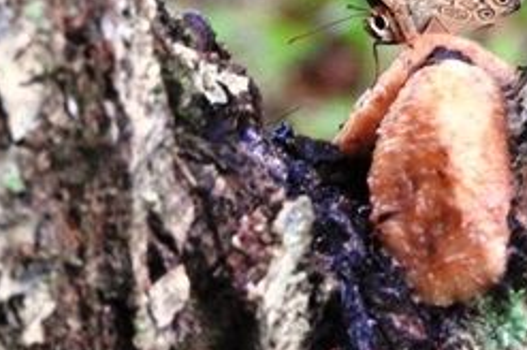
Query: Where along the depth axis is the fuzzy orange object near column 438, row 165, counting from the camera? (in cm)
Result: 29.0
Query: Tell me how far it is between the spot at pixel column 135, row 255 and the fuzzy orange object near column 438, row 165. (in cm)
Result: 5.3
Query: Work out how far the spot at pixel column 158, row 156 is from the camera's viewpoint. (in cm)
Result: 26.0
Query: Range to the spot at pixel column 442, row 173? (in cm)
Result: 29.0
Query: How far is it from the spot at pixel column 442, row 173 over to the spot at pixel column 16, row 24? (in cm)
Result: 7.5
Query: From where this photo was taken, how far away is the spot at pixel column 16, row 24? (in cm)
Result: 24.4
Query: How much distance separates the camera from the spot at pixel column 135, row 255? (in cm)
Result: 25.9
